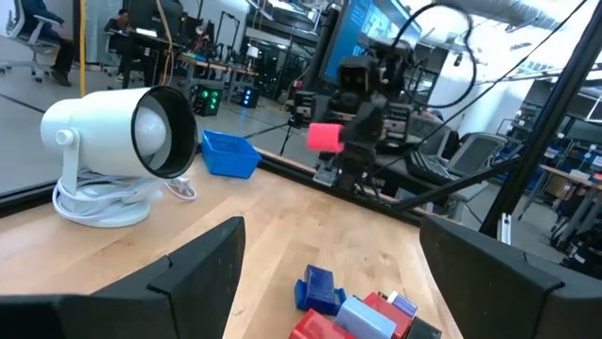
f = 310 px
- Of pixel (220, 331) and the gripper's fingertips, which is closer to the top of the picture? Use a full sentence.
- The gripper's fingertips are closer to the top edge than pixel (220, 331).
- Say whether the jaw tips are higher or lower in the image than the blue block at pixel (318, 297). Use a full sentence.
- The jaw tips are higher in the image.
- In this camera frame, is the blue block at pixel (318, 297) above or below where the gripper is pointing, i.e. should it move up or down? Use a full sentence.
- Aiming the end effector at the blue block at pixel (318, 297) requires, in the camera image, a move down.
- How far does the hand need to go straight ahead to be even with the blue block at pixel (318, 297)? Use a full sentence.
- Ignoring sideways offset, the blue block at pixel (318, 297) is ahead of the fingertips along the gripper's pointing direction by 17.2 centimetres.
